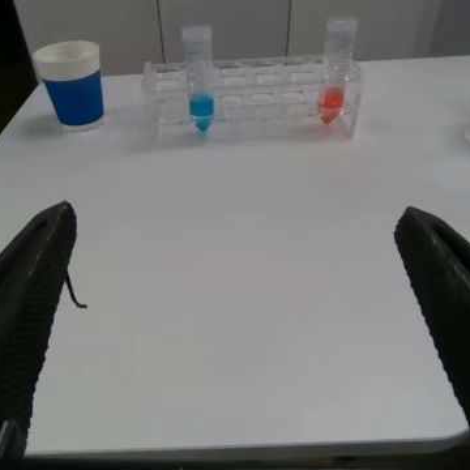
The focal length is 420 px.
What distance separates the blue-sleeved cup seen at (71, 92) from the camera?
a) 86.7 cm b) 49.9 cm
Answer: b
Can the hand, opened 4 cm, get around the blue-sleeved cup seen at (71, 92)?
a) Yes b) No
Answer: b
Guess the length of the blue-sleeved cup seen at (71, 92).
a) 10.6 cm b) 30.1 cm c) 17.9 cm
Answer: a
